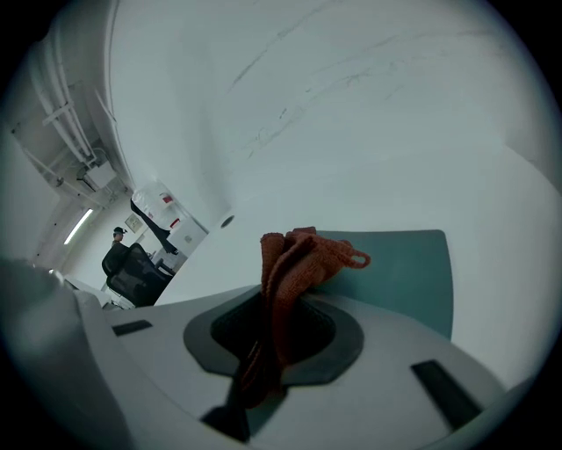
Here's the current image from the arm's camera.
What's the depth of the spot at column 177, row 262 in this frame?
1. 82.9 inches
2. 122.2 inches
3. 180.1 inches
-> 1.
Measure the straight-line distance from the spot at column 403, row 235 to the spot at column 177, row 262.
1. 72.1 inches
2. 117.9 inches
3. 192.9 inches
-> 2.
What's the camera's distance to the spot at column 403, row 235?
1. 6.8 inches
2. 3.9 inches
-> 2.
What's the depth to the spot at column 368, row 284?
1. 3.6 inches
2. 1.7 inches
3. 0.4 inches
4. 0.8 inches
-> 1.
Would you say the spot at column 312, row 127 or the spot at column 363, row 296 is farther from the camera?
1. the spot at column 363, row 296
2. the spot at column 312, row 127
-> 2.
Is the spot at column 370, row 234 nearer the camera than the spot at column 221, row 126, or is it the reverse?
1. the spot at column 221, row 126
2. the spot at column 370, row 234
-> 2.
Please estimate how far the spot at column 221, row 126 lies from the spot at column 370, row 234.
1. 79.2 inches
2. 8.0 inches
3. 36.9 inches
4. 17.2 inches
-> 4.
